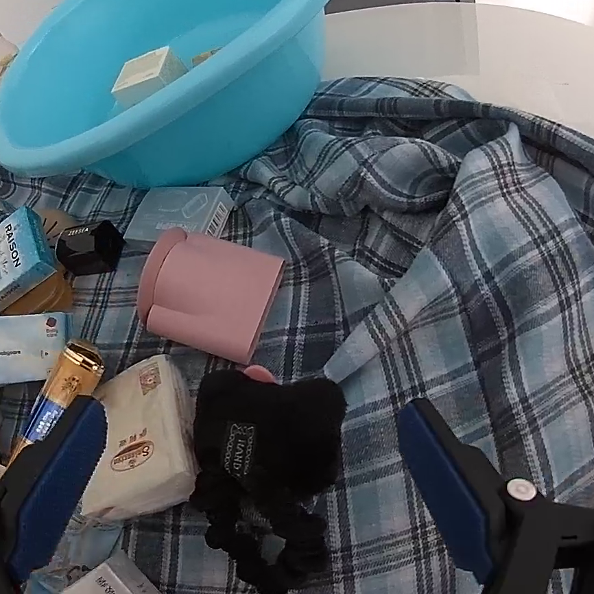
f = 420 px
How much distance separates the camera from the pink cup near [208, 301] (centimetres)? 21.5 cm.
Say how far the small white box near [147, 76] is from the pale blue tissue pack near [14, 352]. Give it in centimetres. 23.9 cm.
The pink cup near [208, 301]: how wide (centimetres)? 6.9 cm.
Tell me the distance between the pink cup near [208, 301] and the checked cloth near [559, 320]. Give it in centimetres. 17.1 cm.
